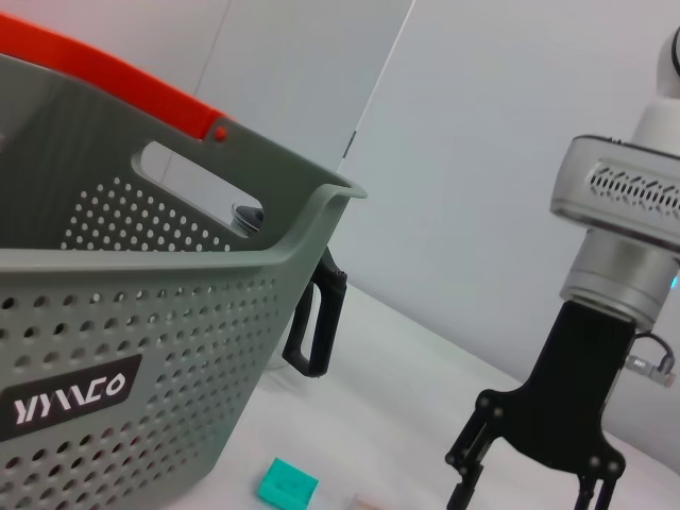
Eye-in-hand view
Q: Estimate how far from the lens the orange-red strip at <118, 78> is. Measure in centimeters.
A: 44.1cm
Q: Estimate how far from the lens the point at <82, 170> is. Measure in centimeters.
A: 45.1cm
Q: Estimate how far from the lens the point at <119, 491> is. Measure in centimeters.
A: 28.2cm
Q: Estimate how far from the lens the point at <461, 242> is. Measure in centimeters.
A: 90.2cm
Q: Estimate how far from the lens the point at <172, 312> is. Measure in centimeters.
A: 25.1cm
Q: Estimate how far from the lens the point at <70, 480> is. Measure in centimeters.
A: 24.8cm
Q: How far away does the point at <574, 363> sit from the point where this was shot? Measure in centimeters.
A: 38.0cm
Q: depth from camera for the point at <39, 276>
Measure in centimeters.
A: 18.5cm
